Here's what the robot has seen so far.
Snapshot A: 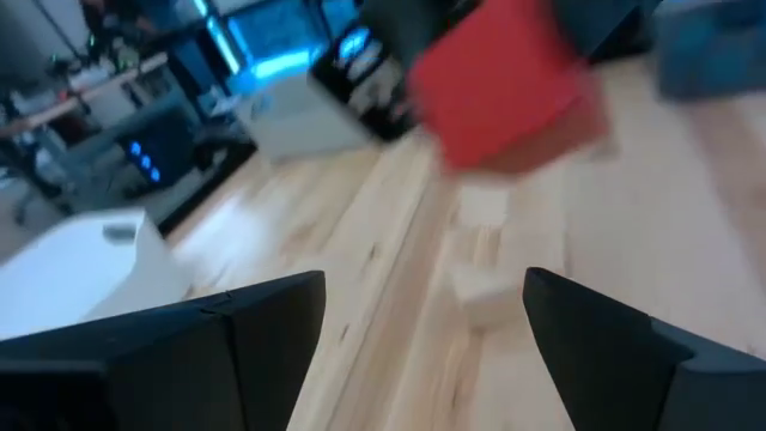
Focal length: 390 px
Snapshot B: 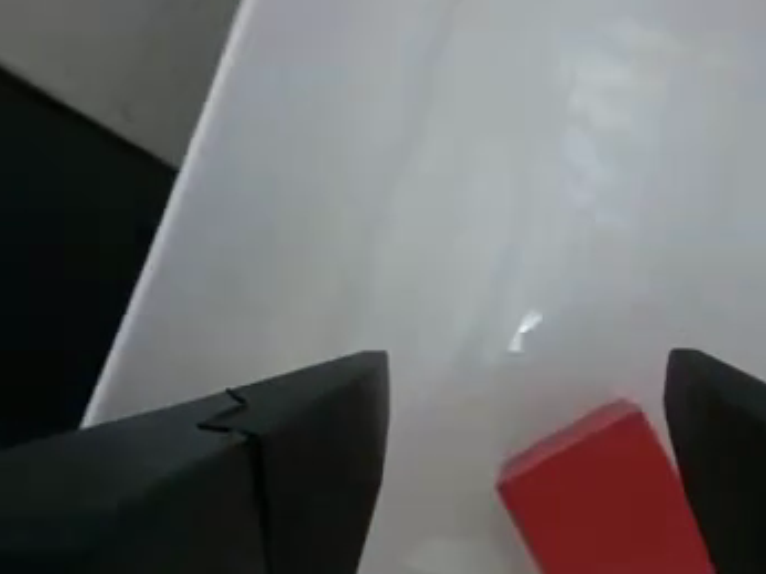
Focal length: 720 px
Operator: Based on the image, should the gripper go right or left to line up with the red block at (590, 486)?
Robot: right
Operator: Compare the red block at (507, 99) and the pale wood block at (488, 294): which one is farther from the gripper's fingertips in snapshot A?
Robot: pale wood block
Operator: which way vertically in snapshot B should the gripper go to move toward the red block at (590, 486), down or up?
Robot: down
